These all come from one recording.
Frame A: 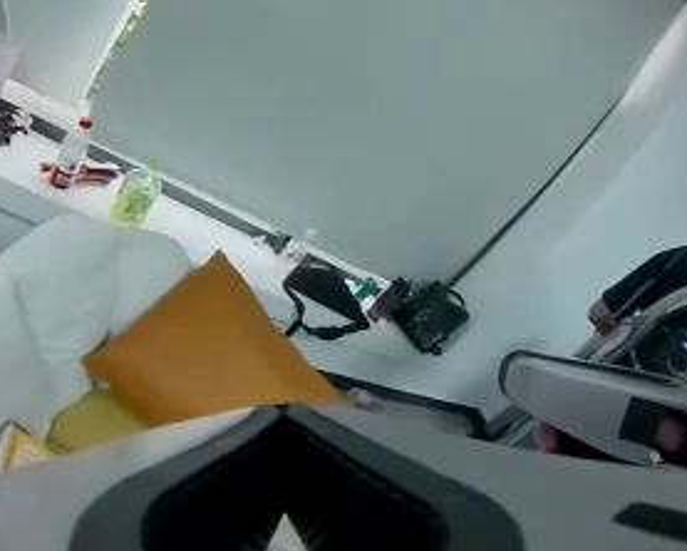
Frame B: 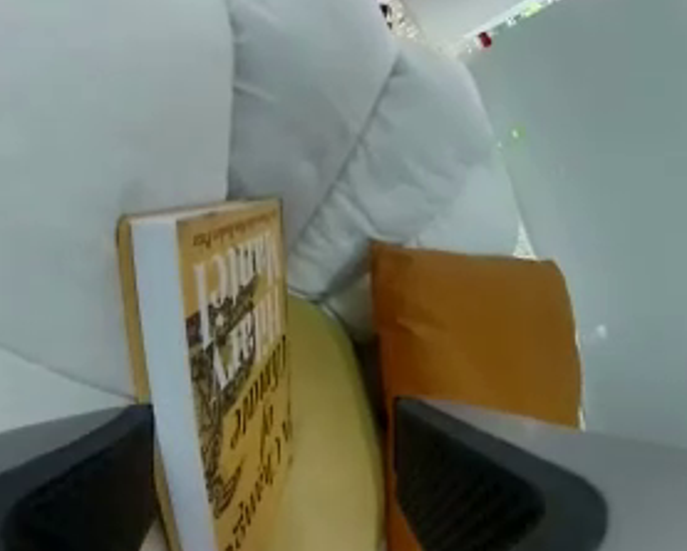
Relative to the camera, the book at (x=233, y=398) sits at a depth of 18.6 centimeters.
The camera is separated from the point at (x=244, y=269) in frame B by 19.6 centimeters.
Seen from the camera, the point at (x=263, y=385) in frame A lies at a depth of 78.2 centimeters.
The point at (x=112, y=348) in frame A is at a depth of 63.0 centimeters.
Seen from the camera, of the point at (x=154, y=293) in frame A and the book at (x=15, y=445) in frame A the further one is the point at (x=154, y=293) in frame A.
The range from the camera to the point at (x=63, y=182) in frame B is 10.7 centimeters.
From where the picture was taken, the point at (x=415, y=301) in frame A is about 177.3 centimeters away.
